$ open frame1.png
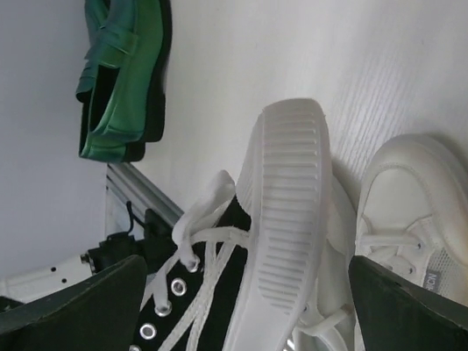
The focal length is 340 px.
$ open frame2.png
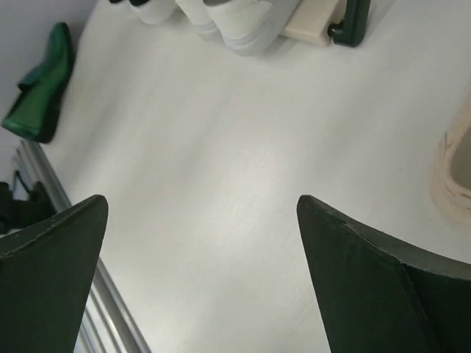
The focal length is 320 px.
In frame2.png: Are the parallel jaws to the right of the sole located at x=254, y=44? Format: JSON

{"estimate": false}

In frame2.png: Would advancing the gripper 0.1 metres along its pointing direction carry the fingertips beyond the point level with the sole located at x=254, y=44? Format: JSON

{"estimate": false}

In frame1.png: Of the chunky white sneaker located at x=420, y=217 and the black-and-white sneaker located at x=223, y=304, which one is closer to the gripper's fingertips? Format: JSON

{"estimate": "black-and-white sneaker"}

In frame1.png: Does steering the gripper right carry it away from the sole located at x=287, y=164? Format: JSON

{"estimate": false}

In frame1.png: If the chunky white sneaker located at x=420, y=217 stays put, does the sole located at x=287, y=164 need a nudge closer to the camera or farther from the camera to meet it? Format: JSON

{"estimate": "farther"}

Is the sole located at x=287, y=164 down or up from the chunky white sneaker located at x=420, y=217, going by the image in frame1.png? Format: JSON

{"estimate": "up"}

